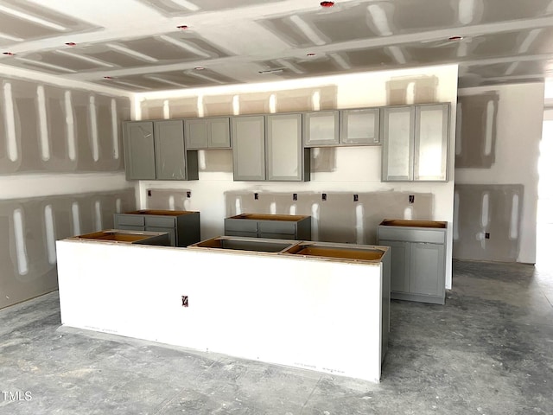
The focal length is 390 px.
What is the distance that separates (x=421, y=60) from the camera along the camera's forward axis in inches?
165

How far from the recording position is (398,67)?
14.7 ft

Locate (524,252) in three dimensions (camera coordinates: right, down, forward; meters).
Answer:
(3.64, 0.65, 5.77)

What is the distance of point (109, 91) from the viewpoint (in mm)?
5484

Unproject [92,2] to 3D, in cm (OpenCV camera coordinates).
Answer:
(-119, -133, 256)

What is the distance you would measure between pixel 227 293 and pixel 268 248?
0.52 m

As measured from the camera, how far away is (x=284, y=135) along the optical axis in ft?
16.2

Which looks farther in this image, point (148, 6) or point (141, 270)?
point (141, 270)

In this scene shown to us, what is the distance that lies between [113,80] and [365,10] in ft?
11.6

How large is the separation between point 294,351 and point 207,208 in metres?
3.35

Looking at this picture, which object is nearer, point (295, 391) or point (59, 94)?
point (295, 391)

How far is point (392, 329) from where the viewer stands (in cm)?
354

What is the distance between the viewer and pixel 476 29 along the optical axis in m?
3.21

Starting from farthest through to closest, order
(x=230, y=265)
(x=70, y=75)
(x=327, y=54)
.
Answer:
(x=70, y=75)
(x=327, y=54)
(x=230, y=265)

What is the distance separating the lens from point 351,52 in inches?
151

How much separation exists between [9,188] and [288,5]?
3530 millimetres

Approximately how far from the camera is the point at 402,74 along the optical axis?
15.2 ft

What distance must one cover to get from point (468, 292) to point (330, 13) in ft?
11.3

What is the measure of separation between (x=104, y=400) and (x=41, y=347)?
1.15 metres

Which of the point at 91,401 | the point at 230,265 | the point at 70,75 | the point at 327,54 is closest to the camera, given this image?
the point at 91,401

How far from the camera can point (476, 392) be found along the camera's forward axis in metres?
2.55

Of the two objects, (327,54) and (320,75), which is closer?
(327,54)

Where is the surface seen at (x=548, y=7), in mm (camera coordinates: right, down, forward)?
(1902, -1400, 2756)
